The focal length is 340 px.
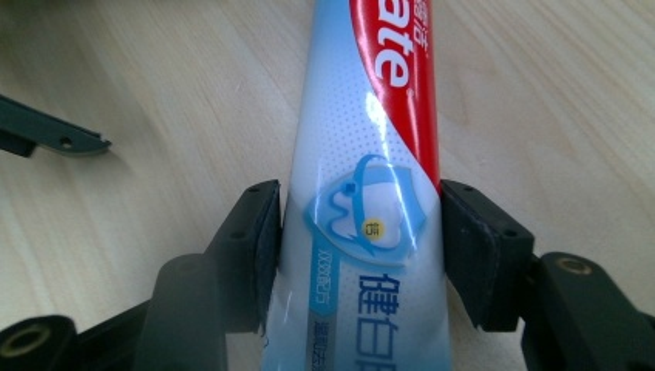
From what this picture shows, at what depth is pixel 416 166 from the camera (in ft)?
0.267

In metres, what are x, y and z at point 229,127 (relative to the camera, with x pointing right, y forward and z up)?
(-0.037, 0.127, 0.022)

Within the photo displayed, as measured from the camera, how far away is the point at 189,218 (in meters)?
0.119

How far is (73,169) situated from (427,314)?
0.134 m

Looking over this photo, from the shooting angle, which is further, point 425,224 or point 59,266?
point 59,266

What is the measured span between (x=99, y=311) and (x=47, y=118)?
0.065 meters

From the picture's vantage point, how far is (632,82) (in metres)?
0.120

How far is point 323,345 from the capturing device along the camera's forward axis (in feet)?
0.241

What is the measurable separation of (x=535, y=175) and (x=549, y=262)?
0.197 feet

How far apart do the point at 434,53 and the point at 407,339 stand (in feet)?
0.341

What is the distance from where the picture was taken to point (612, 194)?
4.35 inches

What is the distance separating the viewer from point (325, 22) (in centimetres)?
9.2

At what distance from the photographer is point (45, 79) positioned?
0.453 ft

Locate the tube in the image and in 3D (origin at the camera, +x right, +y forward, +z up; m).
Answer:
(363, 155), at (0.009, 0.081, 0.007)

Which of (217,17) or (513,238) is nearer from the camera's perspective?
(513,238)

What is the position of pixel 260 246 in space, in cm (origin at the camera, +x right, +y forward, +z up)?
(-1.4, 7.1, -1.3)

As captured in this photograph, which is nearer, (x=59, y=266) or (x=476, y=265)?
(x=476, y=265)

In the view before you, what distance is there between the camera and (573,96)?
0.394ft
